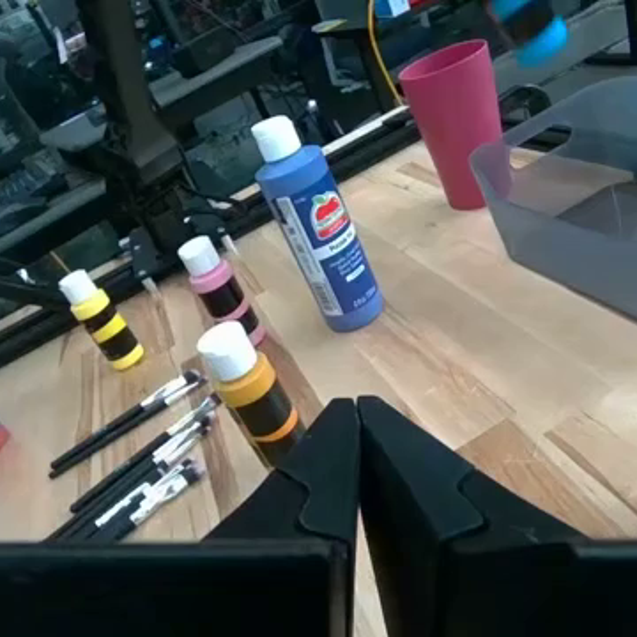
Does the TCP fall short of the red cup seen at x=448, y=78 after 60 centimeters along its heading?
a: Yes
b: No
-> b
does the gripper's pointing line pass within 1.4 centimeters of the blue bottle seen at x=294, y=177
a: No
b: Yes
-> a
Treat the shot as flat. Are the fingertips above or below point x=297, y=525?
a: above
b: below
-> a
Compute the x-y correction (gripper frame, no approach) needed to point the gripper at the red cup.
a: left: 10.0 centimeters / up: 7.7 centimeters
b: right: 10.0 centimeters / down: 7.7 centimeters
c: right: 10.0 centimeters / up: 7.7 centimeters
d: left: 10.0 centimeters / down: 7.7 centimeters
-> c
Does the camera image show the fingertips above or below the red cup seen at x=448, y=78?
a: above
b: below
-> b
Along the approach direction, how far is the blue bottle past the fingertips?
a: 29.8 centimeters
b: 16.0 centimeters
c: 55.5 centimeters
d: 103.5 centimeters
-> a
